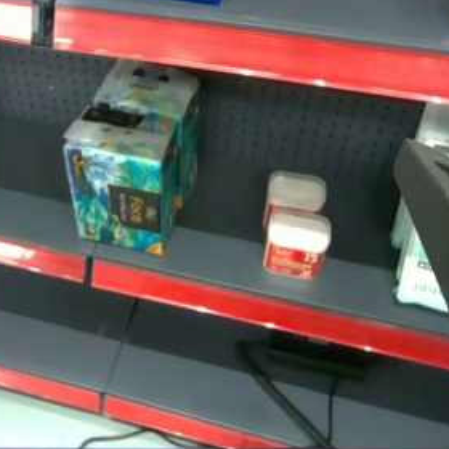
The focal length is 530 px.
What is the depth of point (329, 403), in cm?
95.6
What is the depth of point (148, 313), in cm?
107.0
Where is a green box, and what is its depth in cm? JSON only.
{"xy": [121, 169], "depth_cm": 66.3}
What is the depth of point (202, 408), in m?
0.931
